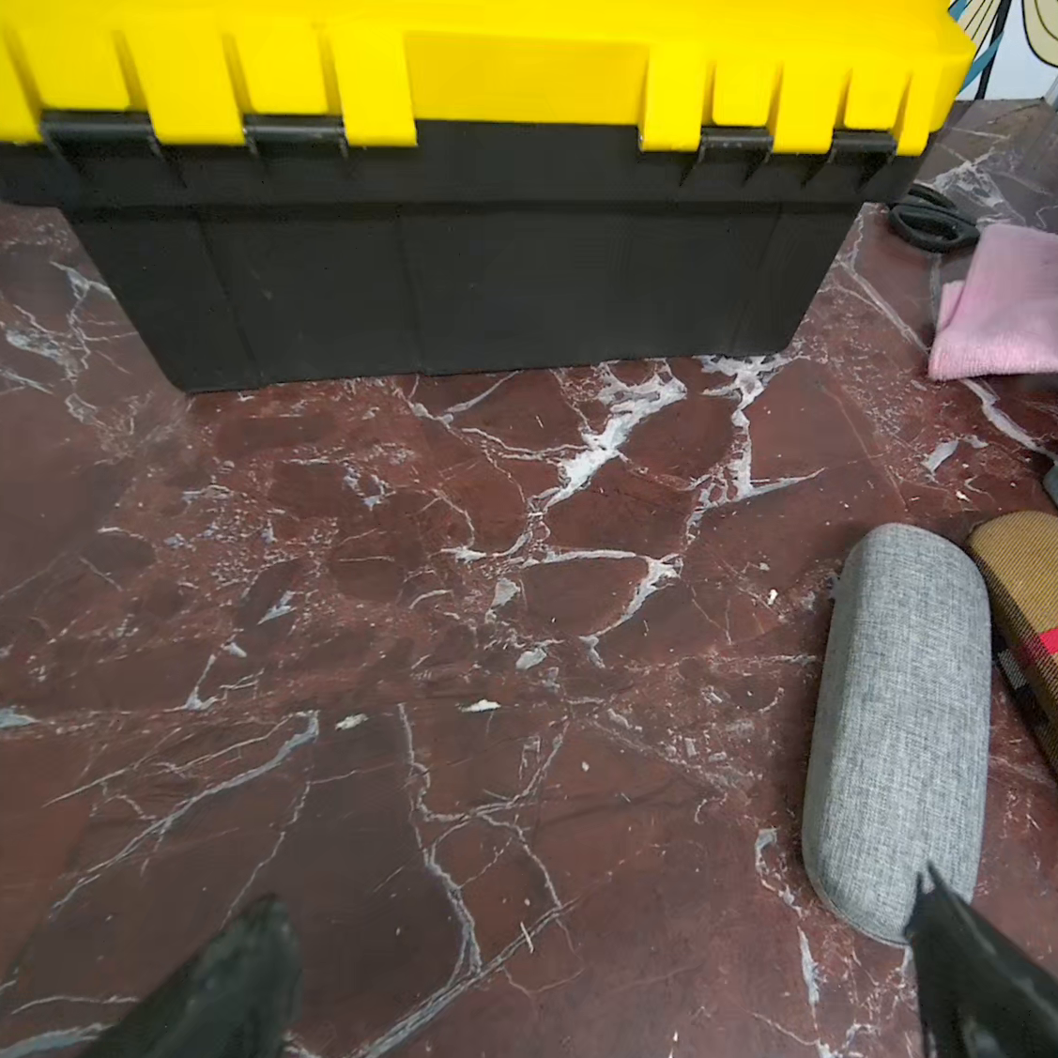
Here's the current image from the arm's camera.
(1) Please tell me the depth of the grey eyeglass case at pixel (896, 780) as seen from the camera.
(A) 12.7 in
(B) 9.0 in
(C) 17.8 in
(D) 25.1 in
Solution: (B) 9.0 in
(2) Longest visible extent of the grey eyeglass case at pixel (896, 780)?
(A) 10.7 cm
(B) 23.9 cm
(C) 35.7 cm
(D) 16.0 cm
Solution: (D) 16.0 cm
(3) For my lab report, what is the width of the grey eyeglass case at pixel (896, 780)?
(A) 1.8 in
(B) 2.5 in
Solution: (B) 2.5 in
